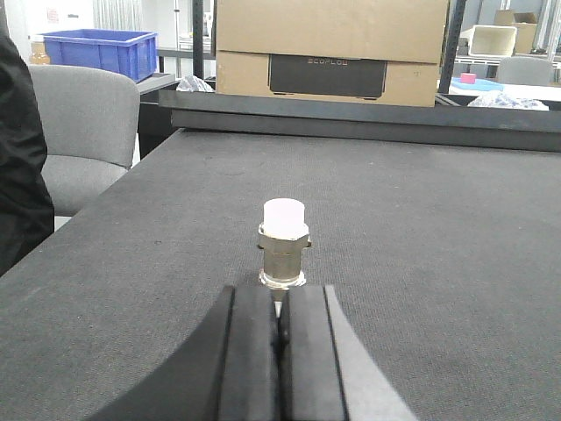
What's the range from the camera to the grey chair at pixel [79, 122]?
112.5 cm.

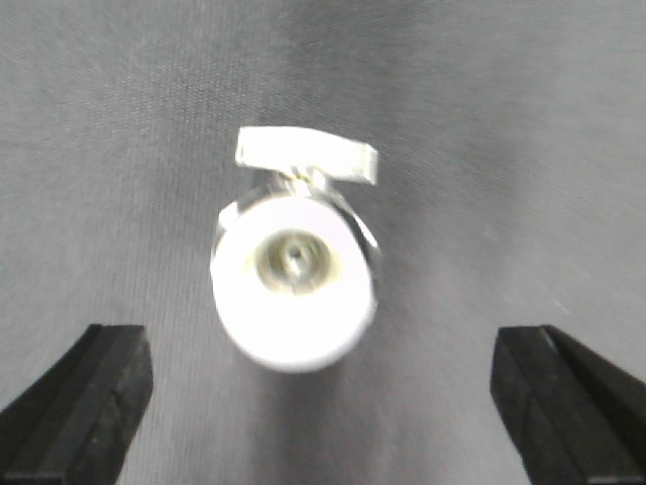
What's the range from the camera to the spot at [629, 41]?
22.5 cm.

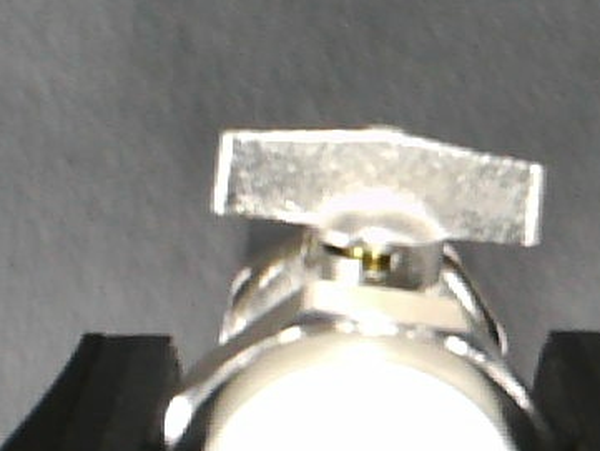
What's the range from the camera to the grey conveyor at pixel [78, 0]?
17.8 cm.

